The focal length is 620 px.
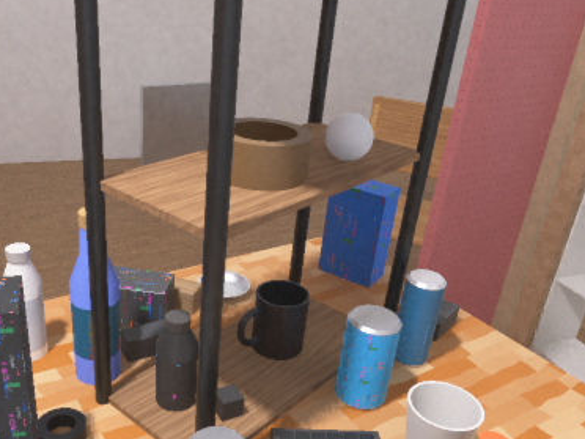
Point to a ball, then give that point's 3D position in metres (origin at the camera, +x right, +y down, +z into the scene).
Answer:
(349, 136), at (0.065, -0.095, 0.726)

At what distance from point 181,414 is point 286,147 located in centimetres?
34.5

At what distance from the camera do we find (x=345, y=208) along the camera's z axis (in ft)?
3.48

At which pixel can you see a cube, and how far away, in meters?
(228,403), 0.712 meters

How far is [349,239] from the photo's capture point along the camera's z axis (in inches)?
42.27

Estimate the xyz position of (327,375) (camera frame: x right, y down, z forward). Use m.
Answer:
(0.048, 0.211, 0.828)

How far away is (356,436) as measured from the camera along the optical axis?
2.344 feet

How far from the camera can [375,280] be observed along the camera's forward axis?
1099 mm

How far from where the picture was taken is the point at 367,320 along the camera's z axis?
75.6 cm

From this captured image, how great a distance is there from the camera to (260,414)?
0.74m

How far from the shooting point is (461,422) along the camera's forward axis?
707 millimetres

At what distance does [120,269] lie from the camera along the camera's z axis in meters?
0.90

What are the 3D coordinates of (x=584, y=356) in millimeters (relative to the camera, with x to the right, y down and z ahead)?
(792, 376, 1740)
